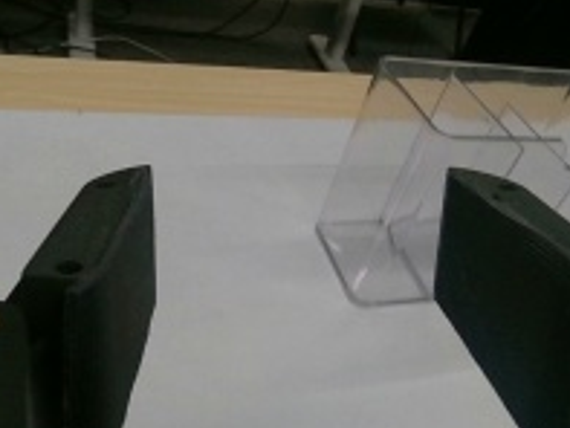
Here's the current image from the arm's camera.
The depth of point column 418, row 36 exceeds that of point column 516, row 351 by 215.0 centimeters.
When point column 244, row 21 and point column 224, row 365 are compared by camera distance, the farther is point column 244, row 21.
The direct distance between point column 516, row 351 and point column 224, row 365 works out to 18.4 centimeters.
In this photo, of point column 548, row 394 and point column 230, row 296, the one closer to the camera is point column 548, row 394.
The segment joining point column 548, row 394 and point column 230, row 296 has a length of 21.4 centimeters.
